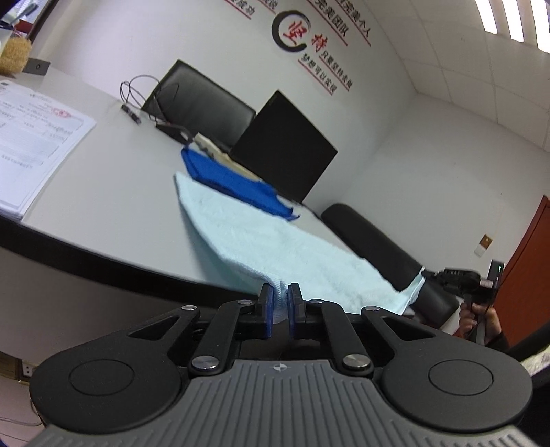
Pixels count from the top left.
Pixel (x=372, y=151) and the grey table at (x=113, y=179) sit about 3.02 m from each other.
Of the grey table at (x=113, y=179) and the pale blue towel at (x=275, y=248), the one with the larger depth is the pale blue towel.
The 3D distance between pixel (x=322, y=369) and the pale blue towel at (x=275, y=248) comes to 0.28 m.
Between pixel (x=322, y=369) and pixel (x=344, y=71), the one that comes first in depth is pixel (x=322, y=369).
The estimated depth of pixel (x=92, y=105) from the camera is 0.37 m.
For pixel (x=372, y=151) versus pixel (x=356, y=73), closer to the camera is pixel (x=356, y=73).
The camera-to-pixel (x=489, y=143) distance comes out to 1.89 m.
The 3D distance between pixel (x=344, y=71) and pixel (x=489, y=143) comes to 1.66 m.
